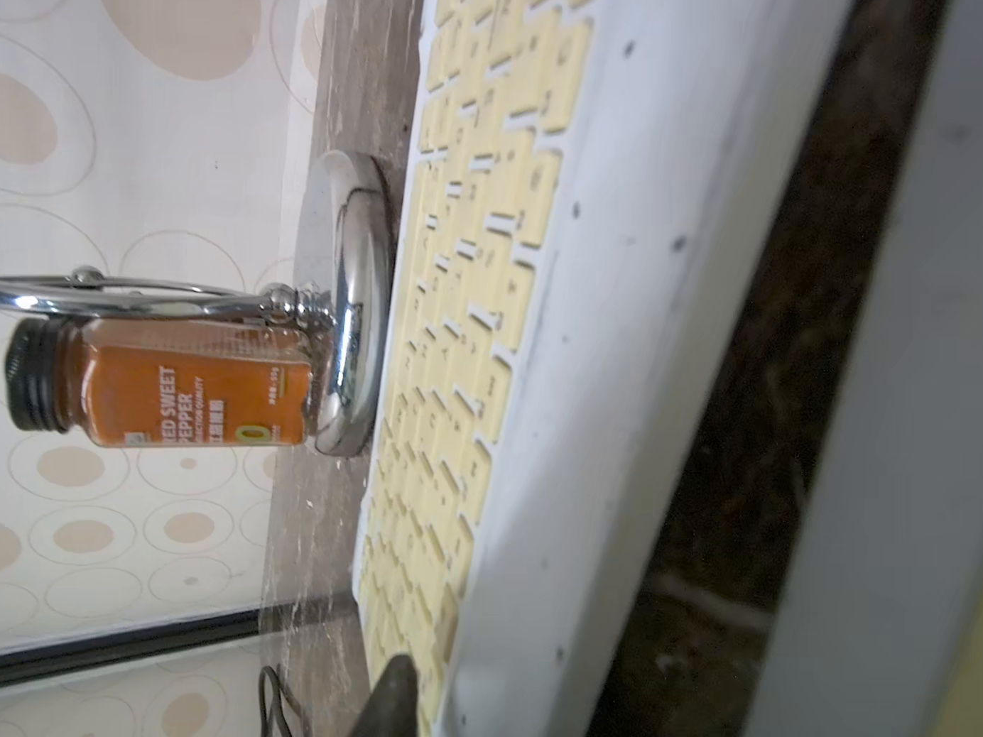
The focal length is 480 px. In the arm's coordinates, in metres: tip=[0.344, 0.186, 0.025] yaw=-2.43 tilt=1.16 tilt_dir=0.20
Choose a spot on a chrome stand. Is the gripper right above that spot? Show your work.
Chrome stand: pixel (333, 308)
Spot straight below the gripper: (482, 670)
Offset right in the image ≈ -0.124 m
Offset up in the image ≈ 0.086 m
Image right, in the arm's axes = (cos(yaw), sin(yaw)) = (cos(-2.43), sin(-2.43)) = (-0.757, -0.653)
Image up, in the arm's axes = (-sin(yaw), cos(yaw)) = (0.653, -0.757)
Move = offset right * image right + offset up * image up = -0.124 * (-0.757, -0.653) + 0.086 * (0.653, -0.757) = (0.150, 0.016) m
Target = tip + move = (0.344, 0.186) + (0.150, 0.016) = (0.494, 0.202) m
Length of the move = sqrt(0.150^2 + 0.016^2) = 0.151 m
Lined up (within 0.02 m)? 0.151 >= 0.02, so no
